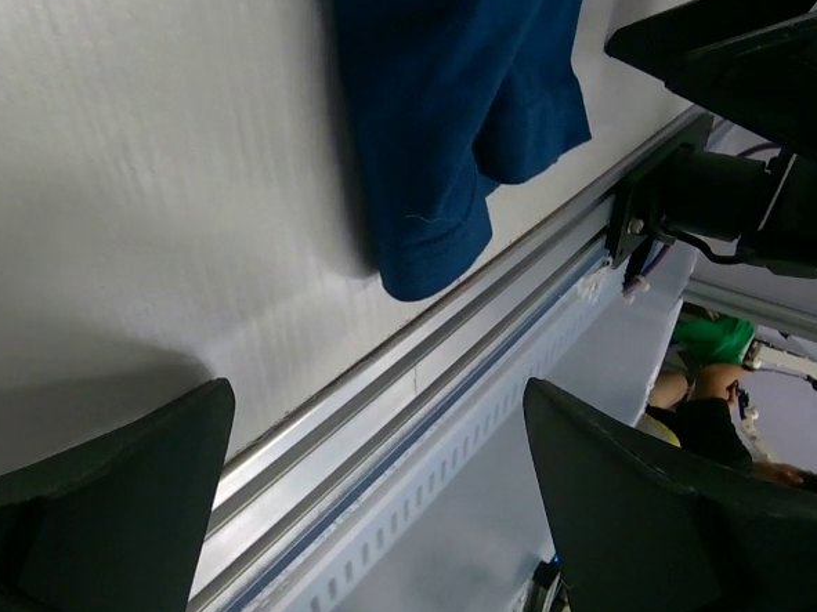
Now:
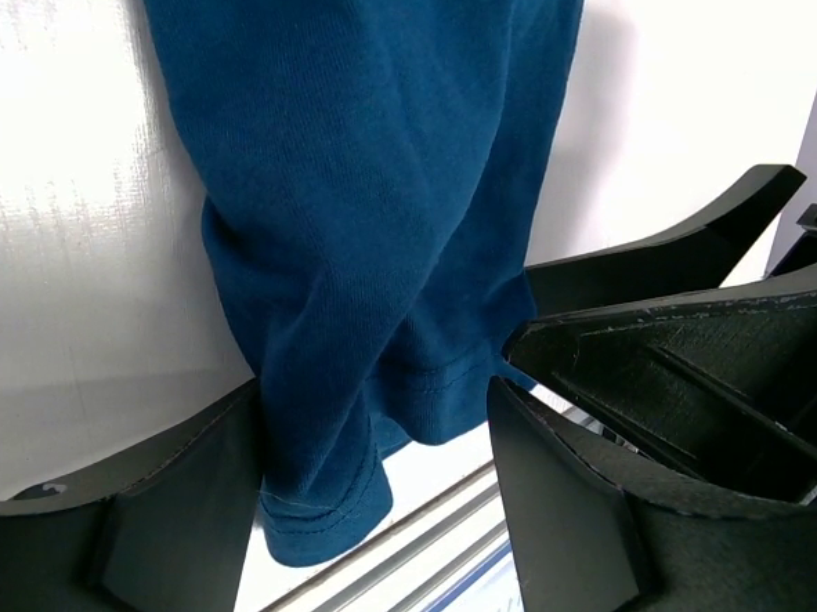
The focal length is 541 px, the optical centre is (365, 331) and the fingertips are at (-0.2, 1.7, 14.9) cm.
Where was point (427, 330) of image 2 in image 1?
[516, 71]
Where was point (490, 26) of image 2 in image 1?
out of view
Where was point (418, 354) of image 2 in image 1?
[513, 89]
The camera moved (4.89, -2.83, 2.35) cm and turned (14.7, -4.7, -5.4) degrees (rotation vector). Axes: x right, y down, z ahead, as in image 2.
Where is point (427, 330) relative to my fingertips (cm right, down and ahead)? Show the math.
Same point in image 1: (516, 71)
Lens distortion: small
Corrected for the turn = (516, 71) rotated by (-14.7, 4.7, 5.4) degrees = (567, 238)
Disparity in x = 567 − 427 = 140 px
Pixels from centre = 567 − 365 = 202 px
Depth = (focal length × move right − pixels from centre × move ahead) ÷ disparity = (541 × 4.89 − 202 × 2.35) ÷ 140 = (2645.49 − 474.7) ÷ 140 = 2170.79 ÷ 140 = 15.5 cm
Right of the camera = (x − centre x) × depth ÷ focal length = (427 − 365) × 15.5 ÷ 541 = 1.8 cm
Down from the camera = (y − centre y) × depth ÷ focal length = (330 − 331) × 15.5 ÷ 541 = 0.0 cm
From the fingertips = (right, down, depth) − fingertips = (1.8, 0.0, 15.5) − (-0.2, 1.7, 14.9) = (2.0, -1.7, 0.6) cm
Between the fingers? no
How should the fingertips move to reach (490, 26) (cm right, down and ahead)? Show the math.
Same point in image 1: out of view, so can't triangulate
Estimated depth ≈ 13.0 cm
Right of the camera ≈ 3.1 cm
Down from the camera ≈ -7.5 cm
From the fingertips = (right, down, depth) − fingertips = (3.1, -7.5, 13.0) − (-0.2, 1.7, 14.9) = (3.3, -9.2, -1.9) cm
Between the fingers? no
